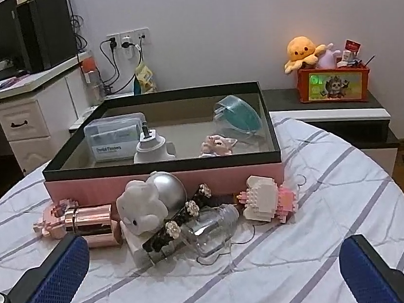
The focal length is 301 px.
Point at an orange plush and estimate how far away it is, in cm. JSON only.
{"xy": [301, 49], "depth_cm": 123.2}
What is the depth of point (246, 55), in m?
1.45
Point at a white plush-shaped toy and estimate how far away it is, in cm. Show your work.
Position in the image: (143, 206)
Opposite edges: (128, 184), (153, 233)
Size in the image = √((153 - 128)² + (233 - 184)²) = 55 px
Real size ≈ 4.8 cm
Distance = focal length · real size / size in the image = 301 · 4.8 / 55 = 26.3 cm
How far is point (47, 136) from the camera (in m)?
1.21
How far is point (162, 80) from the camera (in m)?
1.57
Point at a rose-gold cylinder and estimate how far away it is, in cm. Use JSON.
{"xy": [94, 219], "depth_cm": 27.6}
